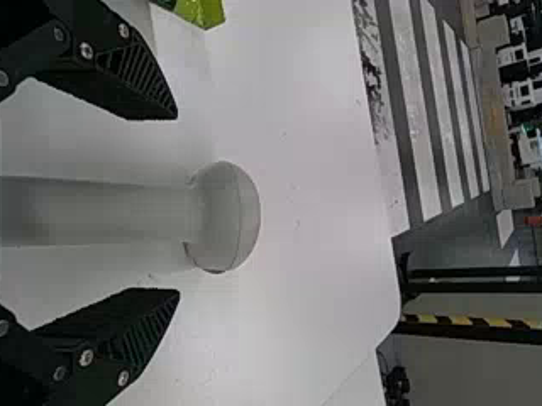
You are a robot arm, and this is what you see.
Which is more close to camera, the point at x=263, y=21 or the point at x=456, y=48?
It looks like the point at x=263, y=21 is nearer.

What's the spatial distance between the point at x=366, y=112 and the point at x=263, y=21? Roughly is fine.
Approximately 217 mm.

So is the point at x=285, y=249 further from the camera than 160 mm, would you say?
yes

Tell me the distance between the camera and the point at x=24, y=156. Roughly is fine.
It's about 199 mm away.

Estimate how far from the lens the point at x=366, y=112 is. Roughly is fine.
It's about 516 mm away.

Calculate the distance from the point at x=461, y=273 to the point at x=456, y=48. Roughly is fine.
Just about 3724 mm.

